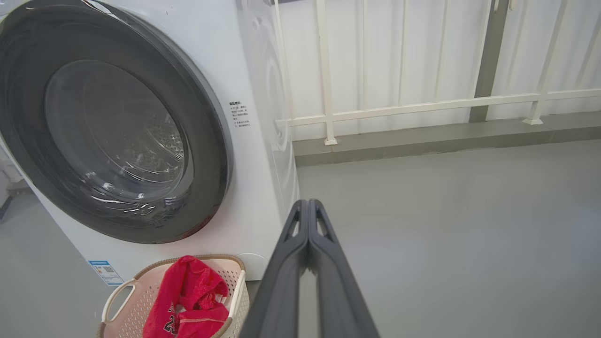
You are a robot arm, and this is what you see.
Need the farther of the surface at (x=150, y=291) and the surface at (x=450, y=103) from the camera. The surface at (x=450, y=103) lies farther out.
Need the farther of the surface at (x=518, y=232) and the surface at (x=488, y=104) from the camera. The surface at (x=488, y=104) lies farther out.
Need the farther of the surface at (x=415, y=262) and the surface at (x=545, y=111) from the camera. The surface at (x=545, y=111) lies farther out.
i need the depth for the surface at (x=250, y=99)
A rough figure will do. Looks like 41 centimetres.
